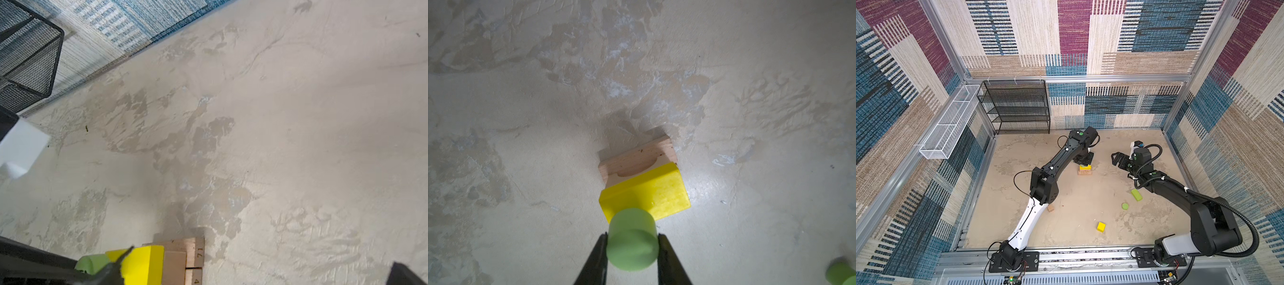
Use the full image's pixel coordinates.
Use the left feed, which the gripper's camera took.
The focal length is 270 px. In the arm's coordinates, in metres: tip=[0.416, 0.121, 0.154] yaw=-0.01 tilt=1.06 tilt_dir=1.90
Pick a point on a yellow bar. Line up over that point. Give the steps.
Yellow bar: at (143, 268)
Where the gripper would land: (346, 283)
Error right in the image ≈ -0.146 m
Error up in the image ≈ 0.013 m
Image right, in the arm's axes = (cos(yaw), sin(yaw)) = (cos(-0.01), sin(-0.01)) = (1.000, -0.010)
Image up, in the arm's axes = (-sin(yaw), cos(yaw)) = (0.010, 1.000)
Move = error right × image right + error up × image up = -0.146 × (1.000, -0.010) + 0.013 × (0.010, 1.000) = (-0.146, 0.014) m
New position = tip + move = (0.416, 0.121) + (-0.146, 0.014) = (0.270, 0.135) m
Length of the move = √((-0.146)² + 0.014²) = 0.147 m
Lined up to begin with (within 0.02 m)? 0.147 ≥ 0.02, so no
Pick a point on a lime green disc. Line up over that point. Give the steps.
Lime green disc: at (92, 263)
Where the gripper would land: (346, 283)
Error right in the image ≈ -0.174 m
Error up in the image ≈ 0.015 m
Image right, in the arm's axes = (cos(yaw), sin(yaw)) = (cos(-0.01), sin(-0.01)) = (1.000, -0.010)
Image up, in the arm's axes = (-sin(yaw), cos(yaw)) = (0.010, 1.000)
Move = error right × image right + error up × image up = -0.174 × (1.000, -0.010) + 0.015 × (0.010, 1.000) = (-0.174, 0.017) m
New position = tip + move = (0.416, 0.121) + (-0.174, 0.017) = (0.242, 0.138) m
Length of the move = √((-0.174)² + 0.017²) = 0.175 m
Lined up to begin with (within 0.02 m)? 0.175 ≥ 0.02, so no
